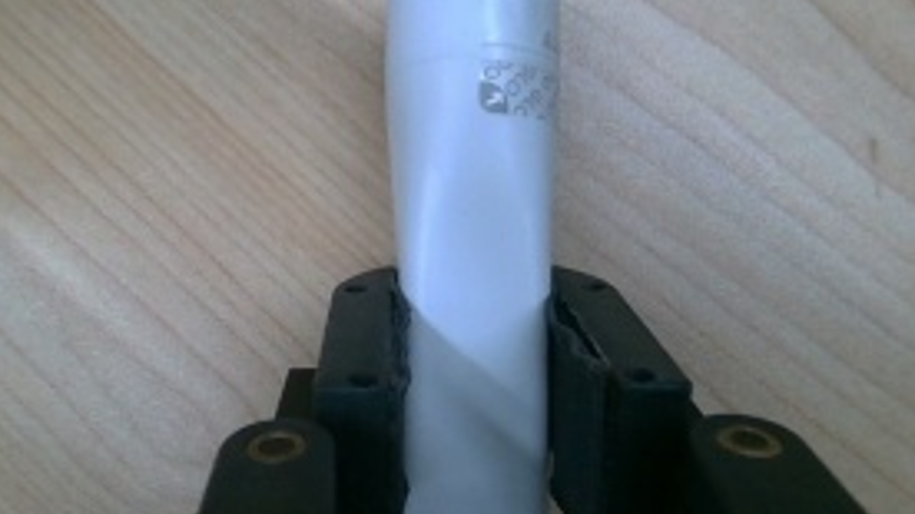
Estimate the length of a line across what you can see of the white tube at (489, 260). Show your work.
Physical size ≈ 1.6 cm
Opposite edges: (399, 260), (548, 260)
Apparent size = 548 − 399 = 149 px
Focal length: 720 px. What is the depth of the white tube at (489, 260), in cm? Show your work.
Distance from the camera = focal length × physical size ÷ apparent size = 720 × 1.6 ÷ 149 = 7.7 cm
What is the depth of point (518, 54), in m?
0.089
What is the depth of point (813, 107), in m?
0.116
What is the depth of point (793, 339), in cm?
11.4
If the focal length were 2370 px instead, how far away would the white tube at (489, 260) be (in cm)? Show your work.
Distance from the camera = focal length × physical size ÷ apparent size = 2370 × 1.6 ÷ 149 = 25.4 cm
